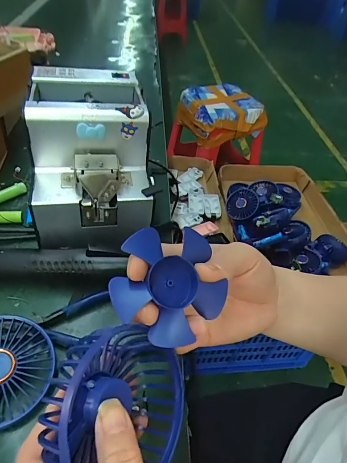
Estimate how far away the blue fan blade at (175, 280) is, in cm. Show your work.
Opposite edges: (184, 227), (184, 346)
True size ≈ 7.4 cm
Size in pixels = 346 - 227 = 119 px
Focal length ≈ 330 px
Depth = focal length × true size / size in pixels = 330 × 7.4 / 119 = 20.5 cm
